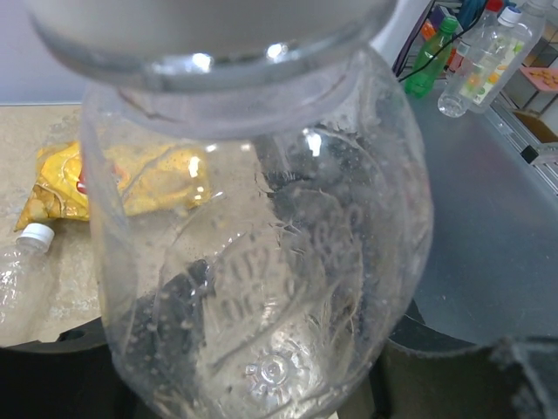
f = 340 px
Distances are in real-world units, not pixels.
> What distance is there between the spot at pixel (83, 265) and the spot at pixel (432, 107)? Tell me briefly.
About 73.3cm.
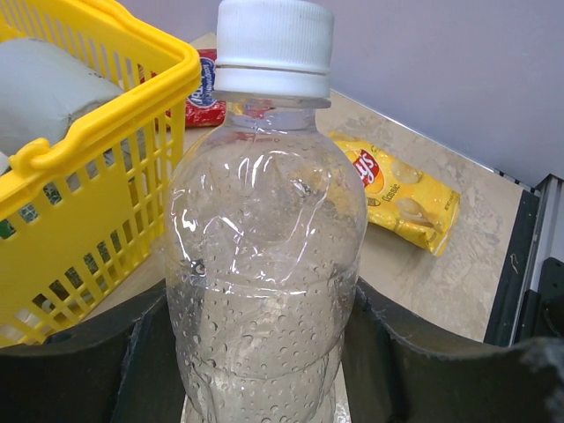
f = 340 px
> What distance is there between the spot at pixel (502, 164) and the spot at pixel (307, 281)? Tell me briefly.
About 69.6cm.
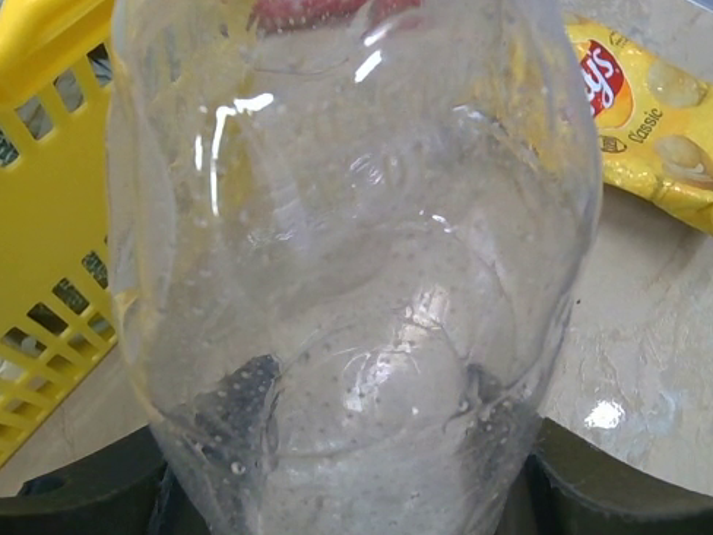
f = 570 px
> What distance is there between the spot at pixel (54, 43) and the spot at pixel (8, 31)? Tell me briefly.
About 1.6cm.
